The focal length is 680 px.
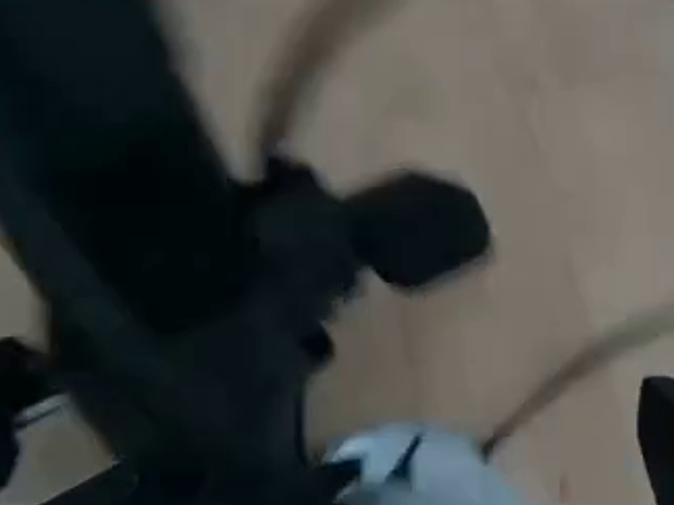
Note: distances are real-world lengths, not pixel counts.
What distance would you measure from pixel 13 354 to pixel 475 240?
15.2 centimetres

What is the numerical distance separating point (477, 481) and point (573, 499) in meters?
0.040

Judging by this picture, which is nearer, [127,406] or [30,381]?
[127,406]

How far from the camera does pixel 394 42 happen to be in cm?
33.0

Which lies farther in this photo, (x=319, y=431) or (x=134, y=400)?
(x=319, y=431)

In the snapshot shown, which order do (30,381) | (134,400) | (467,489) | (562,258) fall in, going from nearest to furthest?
1. (134,400)
2. (30,381)
3. (467,489)
4. (562,258)

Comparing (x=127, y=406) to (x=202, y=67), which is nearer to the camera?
(x=127, y=406)

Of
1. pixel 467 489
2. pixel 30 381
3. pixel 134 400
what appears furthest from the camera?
pixel 467 489

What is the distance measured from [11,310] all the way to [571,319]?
0.767 feet

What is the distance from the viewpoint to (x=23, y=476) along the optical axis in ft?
0.872

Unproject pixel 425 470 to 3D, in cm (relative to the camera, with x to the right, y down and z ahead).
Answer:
(3.6, 8.7, 26.5)

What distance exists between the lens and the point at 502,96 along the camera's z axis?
32.2 cm

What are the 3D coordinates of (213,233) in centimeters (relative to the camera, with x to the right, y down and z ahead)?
(-2.6, -0.4, 14.8)

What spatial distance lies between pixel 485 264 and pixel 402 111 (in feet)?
0.273

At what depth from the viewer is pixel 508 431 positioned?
27.2 cm

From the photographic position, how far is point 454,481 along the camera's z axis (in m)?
0.264

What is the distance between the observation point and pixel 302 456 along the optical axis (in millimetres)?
269

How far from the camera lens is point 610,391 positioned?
27.7 cm

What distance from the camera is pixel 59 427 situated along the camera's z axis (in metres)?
0.272

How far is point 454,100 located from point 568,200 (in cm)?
7.2

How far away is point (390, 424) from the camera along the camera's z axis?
273mm

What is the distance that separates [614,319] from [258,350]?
196 mm

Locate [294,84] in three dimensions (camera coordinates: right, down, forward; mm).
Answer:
(-19, -78, 322)
